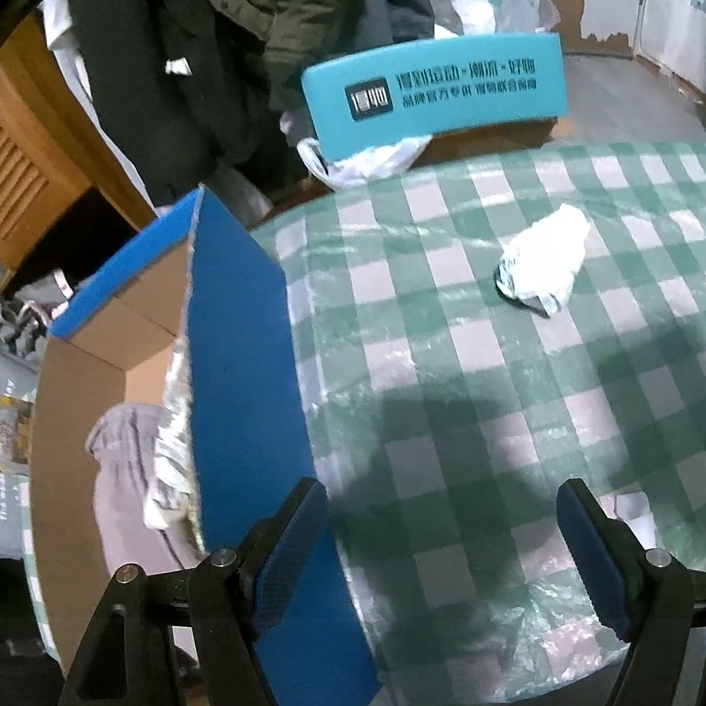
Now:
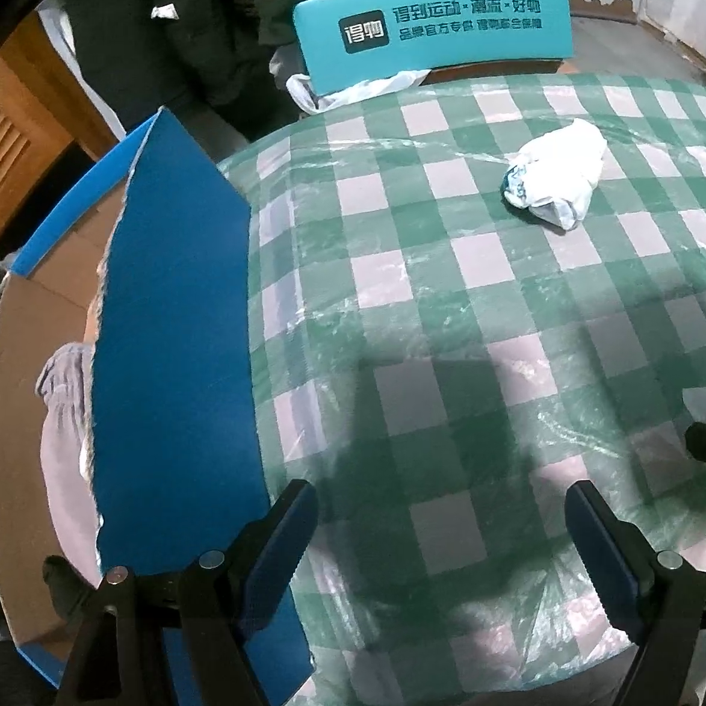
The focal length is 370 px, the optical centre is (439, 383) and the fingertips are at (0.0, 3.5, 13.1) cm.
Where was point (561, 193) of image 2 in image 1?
[543, 289]
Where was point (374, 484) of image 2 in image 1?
[386, 538]
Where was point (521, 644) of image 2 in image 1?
[503, 666]
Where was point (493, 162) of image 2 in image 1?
[488, 247]
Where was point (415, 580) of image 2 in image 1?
[418, 614]
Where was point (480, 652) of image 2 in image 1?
[470, 672]
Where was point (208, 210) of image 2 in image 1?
[253, 286]
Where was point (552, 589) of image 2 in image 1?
[529, 622]
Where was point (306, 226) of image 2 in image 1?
[324, 313]
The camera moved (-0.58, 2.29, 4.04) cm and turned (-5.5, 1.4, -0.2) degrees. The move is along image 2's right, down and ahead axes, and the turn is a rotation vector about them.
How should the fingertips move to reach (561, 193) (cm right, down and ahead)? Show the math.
Same point in image 1: (543, 289)
Lens distortion: too large to triangulate
Depth by eye ≈ 17.8 cm
Right of the camera ≈ 6.7 cm
Down from the camera ≈ -10.6 cm
Offset = (right, down, depth) - fingertips = (6.7, -10.6, 17.8) - (0.0, 3.5, 13.1) = (6.7, -14.1, 4.7) cm
Between the fingers? no
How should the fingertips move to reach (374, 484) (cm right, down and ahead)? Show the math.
Same point in image 1: (386, 538)
Lens distortion: too large to triangulate
Depth by eye ≈ 16.8 cm
Right of the camera ≈ -3.1 cm
Down from the camera ≈ 4.7 cm
Offset = (right, down, depth) - fingertips = (-3.1, 4.7, 16.8) - (0.0, 3.5, 13.1) = (-3.1, 1.2, 3.7) cm
Between the fingers? no
